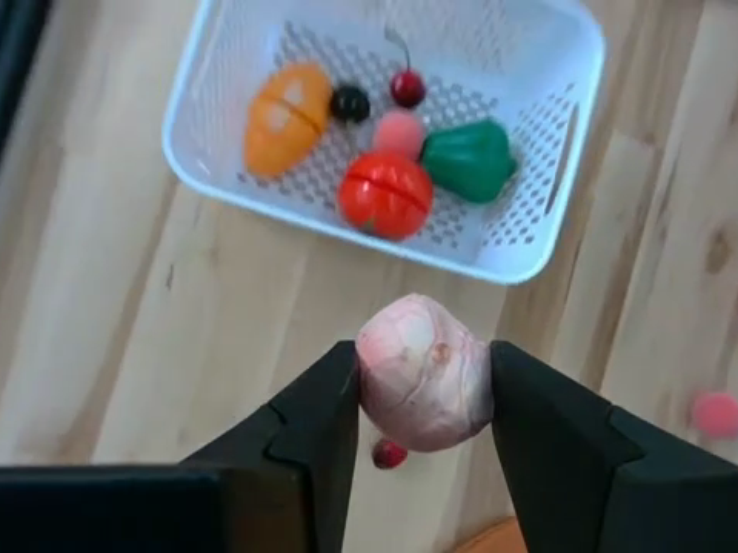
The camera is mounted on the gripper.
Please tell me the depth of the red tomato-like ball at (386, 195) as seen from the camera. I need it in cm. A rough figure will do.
Around 27 centimetres.
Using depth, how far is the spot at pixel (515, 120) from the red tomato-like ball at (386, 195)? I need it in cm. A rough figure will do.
About 12 centimetres.
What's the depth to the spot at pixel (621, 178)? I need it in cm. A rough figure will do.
The spot at pixel (621, 178) sits about 35 centimetres away.
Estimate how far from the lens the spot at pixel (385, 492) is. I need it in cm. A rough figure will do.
It's about 33 centimetres away.
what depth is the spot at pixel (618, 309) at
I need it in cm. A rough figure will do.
About 35 centimetres.
